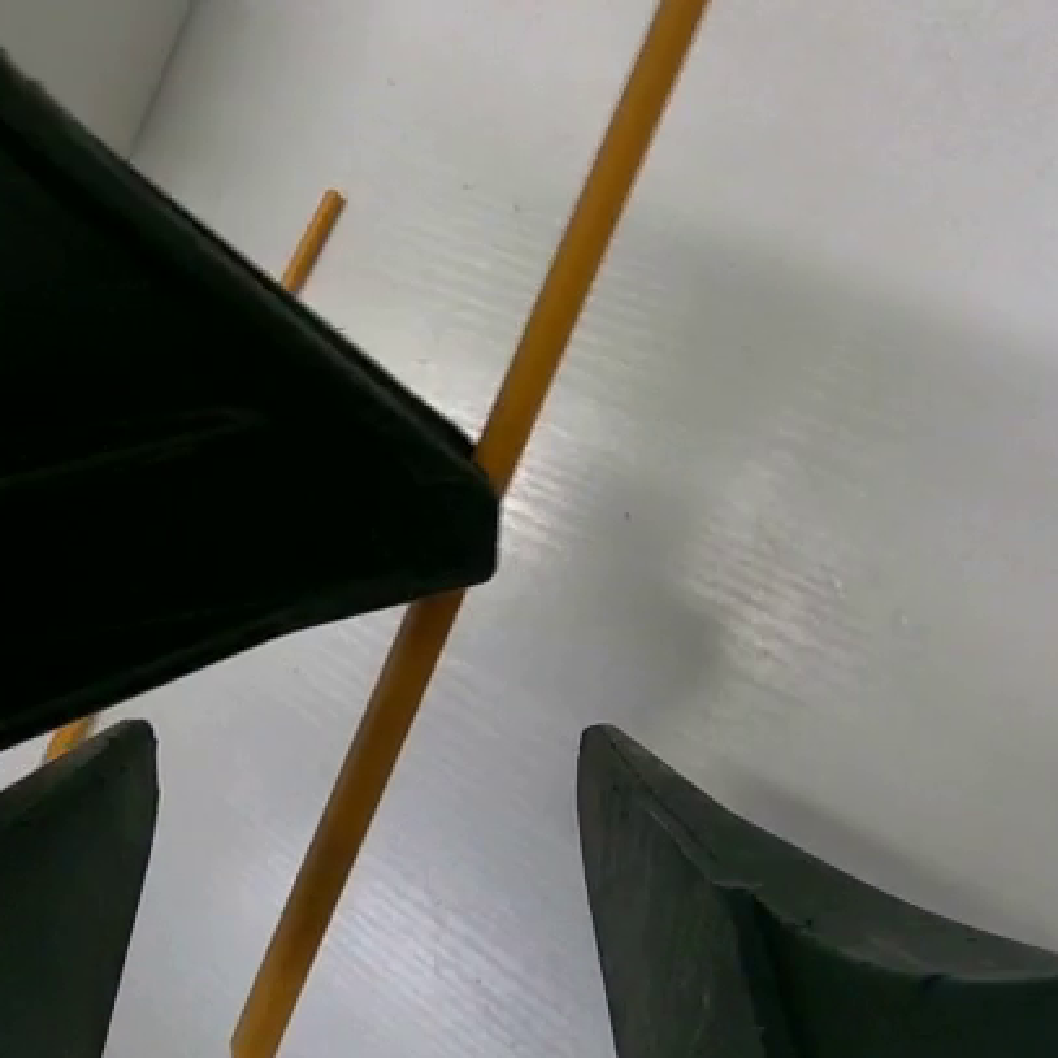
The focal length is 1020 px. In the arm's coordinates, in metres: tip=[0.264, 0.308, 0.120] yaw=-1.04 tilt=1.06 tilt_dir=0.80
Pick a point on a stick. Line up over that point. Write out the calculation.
Stick: pixel (573, 274)
Going straight down, the gripper lands at: (362, 747)
Gap right in the picture ≈ 0.039 m
Gap up in the picture ≈ 0.055 m
Picture right, in the arm's axes = (cos(yaw), sin(yaw)) = (cos(-1.04), sin(-1.04)) = (0.506, -0.862)
Picture up, in the arm's axes = (-sin(yaw), cos(yaw)) = (0.862, 0.506)
Move = gap right × picture right + gap up × picture up = 0.039 × (0.506, -0.862) + 0.055 × (0.862, 0.506) = (0.067, -0.006) m
New position = tip + move = (0.264, 0.308) + (0.067, -0.006) = (0.331, 0.302) m
Distance to move = √(0.067² + (-0.006)²) = 0.067 m
Lined up to begin with (within 0.02 m)? 0.067 ≥ 0.02, so no
